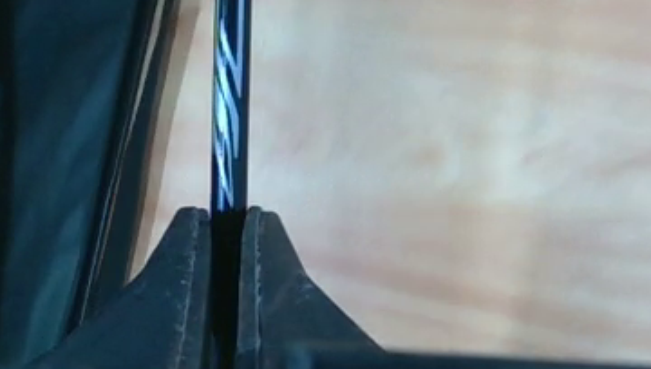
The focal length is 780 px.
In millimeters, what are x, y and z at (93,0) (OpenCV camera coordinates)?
(-97, -76, 309)

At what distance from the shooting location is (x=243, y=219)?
131 mm

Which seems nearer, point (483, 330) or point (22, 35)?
point (483, 330)

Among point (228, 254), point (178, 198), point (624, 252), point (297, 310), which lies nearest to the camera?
point (297, 310)

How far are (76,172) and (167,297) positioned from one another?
235 millimetres

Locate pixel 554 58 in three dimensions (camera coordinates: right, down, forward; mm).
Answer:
(76, -43, 273)

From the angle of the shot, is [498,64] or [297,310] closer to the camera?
[297,310]

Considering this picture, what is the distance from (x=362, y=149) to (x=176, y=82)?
7.9cm

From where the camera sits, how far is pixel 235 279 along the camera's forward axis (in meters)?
0.11

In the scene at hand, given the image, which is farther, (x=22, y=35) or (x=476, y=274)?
(x=22, y=35)

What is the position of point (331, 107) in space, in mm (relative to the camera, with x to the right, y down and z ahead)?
(2, -29, 291)

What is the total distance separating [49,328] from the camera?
0.32 metres

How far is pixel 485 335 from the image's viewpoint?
0.927 ft

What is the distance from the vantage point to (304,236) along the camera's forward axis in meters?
0.30

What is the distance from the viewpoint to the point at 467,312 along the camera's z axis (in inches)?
11.17

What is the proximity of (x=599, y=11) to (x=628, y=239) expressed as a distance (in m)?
0.08

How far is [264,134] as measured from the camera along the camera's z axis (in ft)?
0.98

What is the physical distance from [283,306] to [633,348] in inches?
8.24

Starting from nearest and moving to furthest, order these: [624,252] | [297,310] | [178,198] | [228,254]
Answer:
1. [297,310]
2. [228,254]
3. [624,252]
4. [178,198]

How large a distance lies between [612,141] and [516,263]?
5.1 cm

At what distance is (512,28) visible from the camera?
0.902 ft

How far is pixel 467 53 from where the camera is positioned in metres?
0.28

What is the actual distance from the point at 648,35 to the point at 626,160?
0.136 feet
